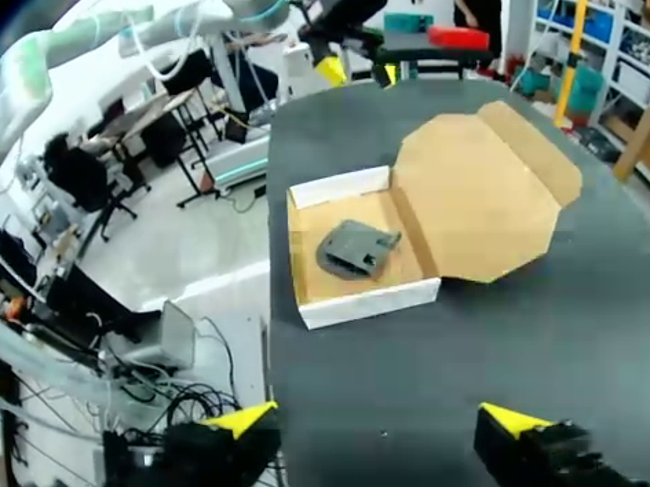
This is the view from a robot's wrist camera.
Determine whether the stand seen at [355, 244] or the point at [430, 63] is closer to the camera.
The closer one is the stand seen at [355, 244].
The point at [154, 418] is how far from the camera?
Its depth is about 0.83 metres.
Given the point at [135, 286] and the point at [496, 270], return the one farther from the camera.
The point at [135, 286] is farther.
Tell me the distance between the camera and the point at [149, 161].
It's 3.02 metres away.
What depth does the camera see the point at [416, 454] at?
About 0.20 metres.
